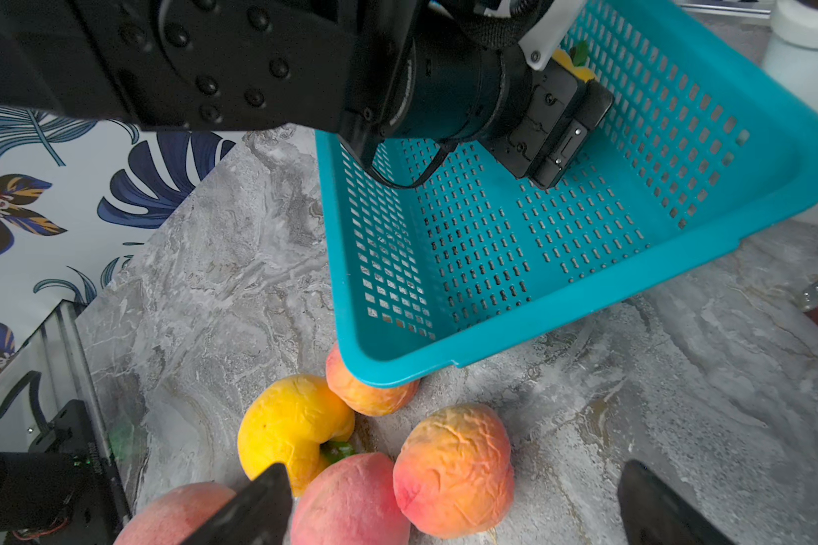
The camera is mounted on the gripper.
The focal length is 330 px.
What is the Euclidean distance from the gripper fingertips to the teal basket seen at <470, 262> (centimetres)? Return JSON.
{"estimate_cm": 22.2}
